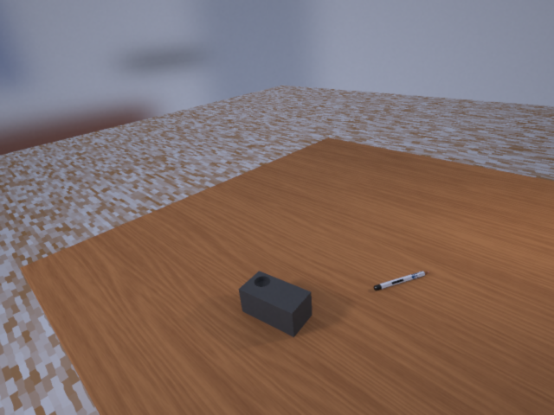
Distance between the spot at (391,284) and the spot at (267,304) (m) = 0.213
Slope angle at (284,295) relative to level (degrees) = 0
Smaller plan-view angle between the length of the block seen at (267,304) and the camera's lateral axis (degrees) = 36
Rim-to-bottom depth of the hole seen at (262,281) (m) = 0.009
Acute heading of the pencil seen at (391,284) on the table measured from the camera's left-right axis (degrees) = 18
